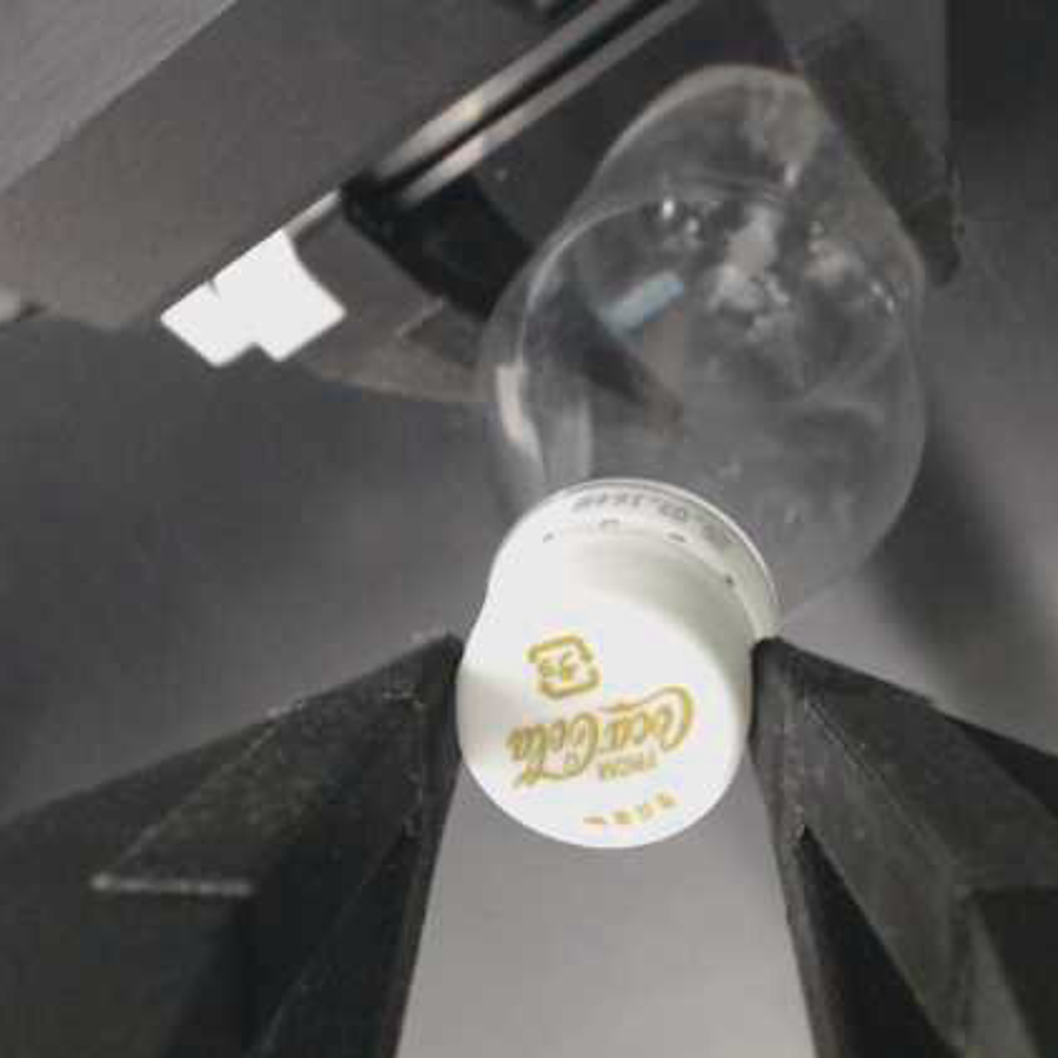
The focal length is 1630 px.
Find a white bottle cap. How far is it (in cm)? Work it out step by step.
Location: (609, 664)
Edges: (568, 844), (659, 480)
Span in the image = √((659 − 568)² + (844 − 480)²) = 375 px
Physical span ≈ 4.0 cm
Depth = focal length × physical span ÷ span in the image = 1630 × 4.0 ÷ 375 = 17.4 cm
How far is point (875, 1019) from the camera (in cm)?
12.2
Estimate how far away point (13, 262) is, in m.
0.159
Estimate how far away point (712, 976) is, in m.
0.432
